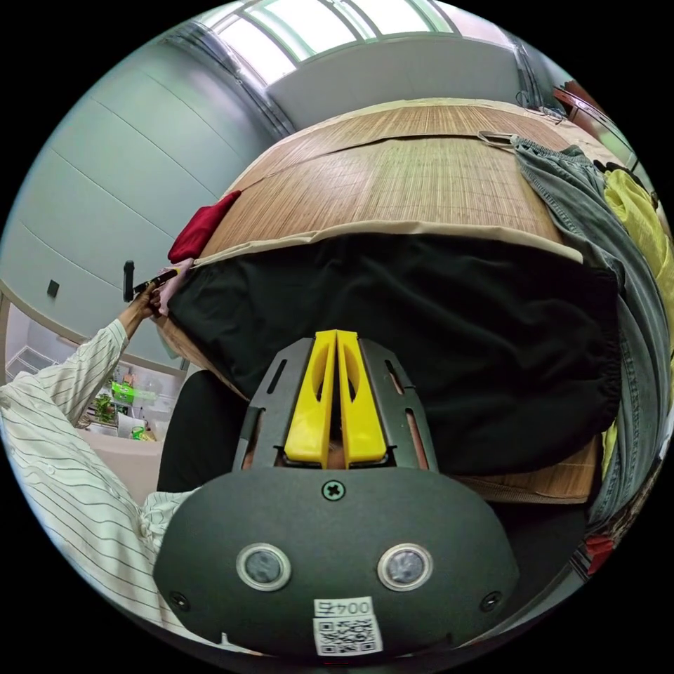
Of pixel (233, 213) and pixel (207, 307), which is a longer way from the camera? Pixel (233, 213) is further.
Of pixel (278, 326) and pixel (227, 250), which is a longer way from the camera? Pixel (227, 250) is further.
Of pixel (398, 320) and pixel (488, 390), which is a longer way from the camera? Pixel (398, 320) is further.
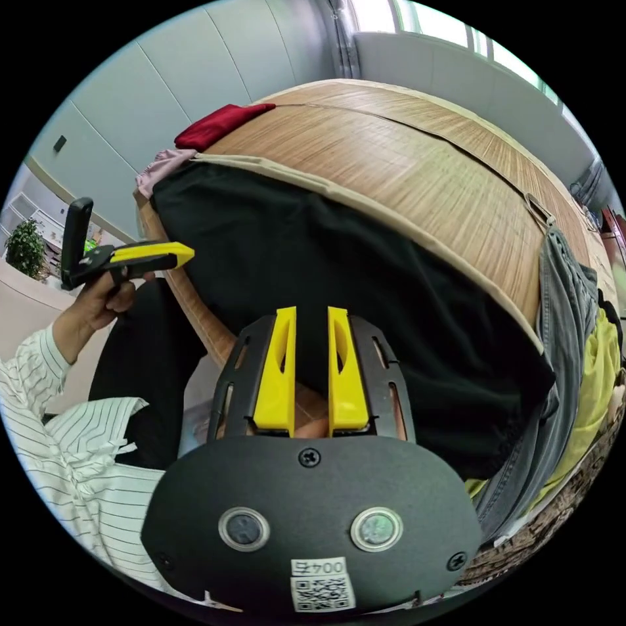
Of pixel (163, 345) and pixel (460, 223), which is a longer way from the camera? Pixel (163, 345) is further.
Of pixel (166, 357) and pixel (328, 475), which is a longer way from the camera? Pixel (166, 357) is further.
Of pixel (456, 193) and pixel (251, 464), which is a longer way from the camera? Pixel (456, 193) is further.
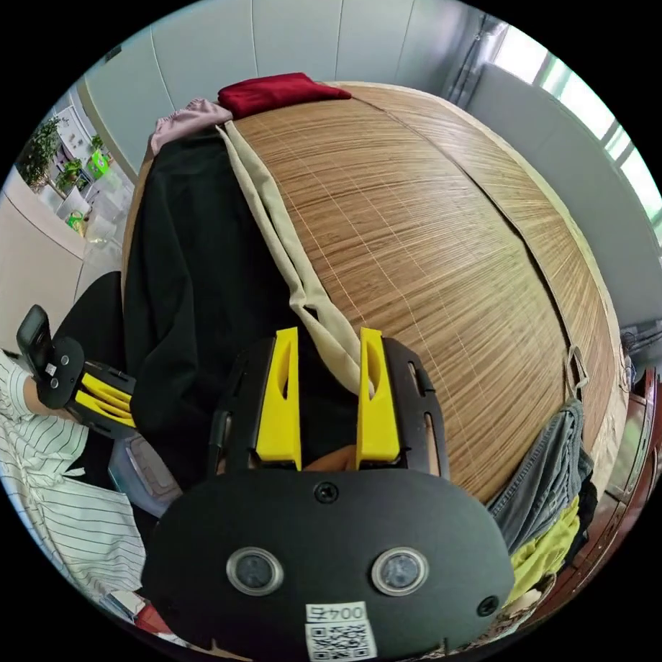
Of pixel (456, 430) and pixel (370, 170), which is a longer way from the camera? Pixel (370, 170) is further.
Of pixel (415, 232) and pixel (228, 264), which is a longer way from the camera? Pixel (415, 232) is further.
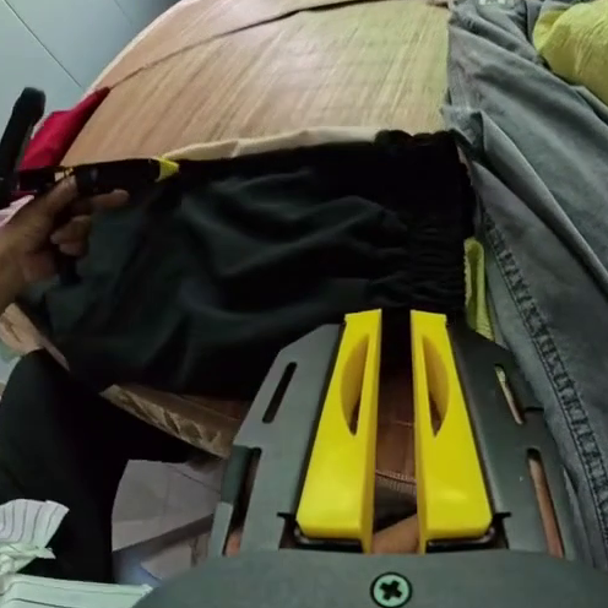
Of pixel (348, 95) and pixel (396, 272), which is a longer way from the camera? Pixel (348, 95) is further.
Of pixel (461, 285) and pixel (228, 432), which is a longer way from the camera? Pixel (228, 432) is further.
